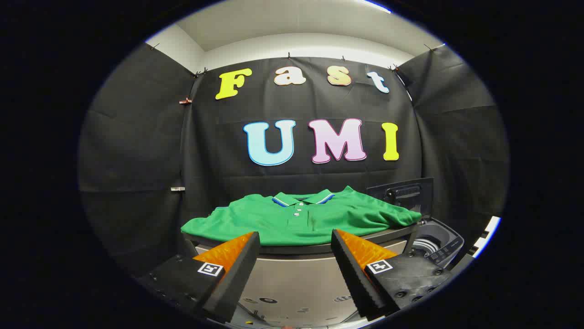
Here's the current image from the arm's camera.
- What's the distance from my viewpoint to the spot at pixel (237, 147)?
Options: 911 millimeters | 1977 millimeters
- 911 millimeters
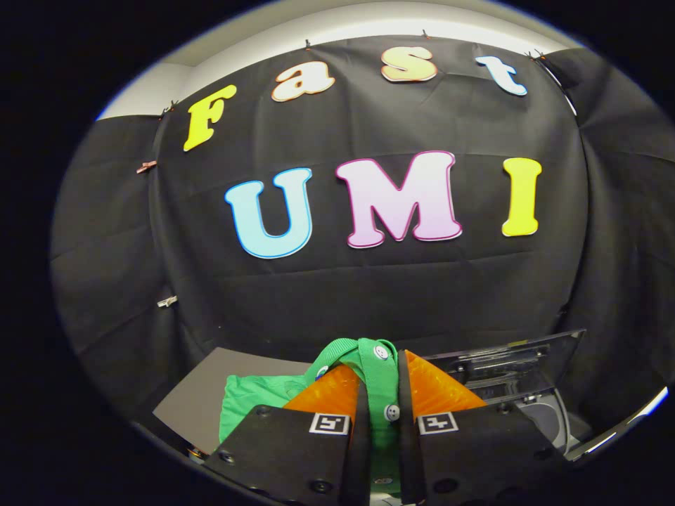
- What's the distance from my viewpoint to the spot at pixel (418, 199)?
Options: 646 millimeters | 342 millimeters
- 646 millimeters
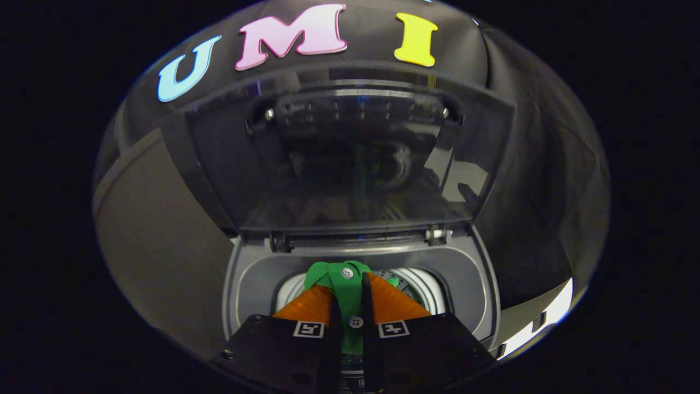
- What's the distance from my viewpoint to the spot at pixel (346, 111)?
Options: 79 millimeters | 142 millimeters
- 142 millimeters
